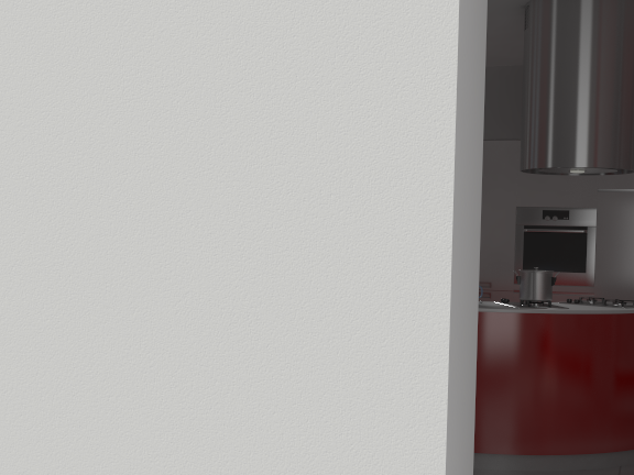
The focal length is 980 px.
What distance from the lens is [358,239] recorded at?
191 cm

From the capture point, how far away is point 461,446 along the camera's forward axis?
2.00m

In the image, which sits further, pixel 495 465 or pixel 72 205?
pixel 495 465

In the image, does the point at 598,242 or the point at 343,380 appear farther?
the point at 598,242

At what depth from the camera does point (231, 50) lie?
2007 mm

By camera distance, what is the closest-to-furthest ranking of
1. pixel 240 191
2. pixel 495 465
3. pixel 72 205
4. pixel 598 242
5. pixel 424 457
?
pixel 424 457
pixel 240 191
pixel 72 205
pixel 495 465
pixel 598 242

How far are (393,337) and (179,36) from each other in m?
0.77

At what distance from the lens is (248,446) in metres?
1.99

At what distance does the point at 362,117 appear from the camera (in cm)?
191

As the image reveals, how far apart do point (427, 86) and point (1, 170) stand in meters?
0.98

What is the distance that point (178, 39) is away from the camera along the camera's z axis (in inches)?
80.6

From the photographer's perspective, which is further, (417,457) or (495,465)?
(495,465)

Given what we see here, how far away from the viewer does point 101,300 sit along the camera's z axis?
2.10 meters

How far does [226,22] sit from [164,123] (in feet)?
0.81

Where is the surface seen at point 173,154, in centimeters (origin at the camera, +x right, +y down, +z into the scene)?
(-30, -17, 205)

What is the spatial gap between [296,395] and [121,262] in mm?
481

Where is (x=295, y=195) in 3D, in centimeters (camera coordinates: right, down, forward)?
(-4, -8, 196)

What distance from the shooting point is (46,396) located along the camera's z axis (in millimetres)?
2150

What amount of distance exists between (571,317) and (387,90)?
3.64m

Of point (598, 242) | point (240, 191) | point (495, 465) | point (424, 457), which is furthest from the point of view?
point (598, 242)

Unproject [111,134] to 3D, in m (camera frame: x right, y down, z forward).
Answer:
(-0.44, -0.22, 2.10)

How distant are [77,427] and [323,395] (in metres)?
0.58

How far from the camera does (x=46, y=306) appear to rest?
215cm
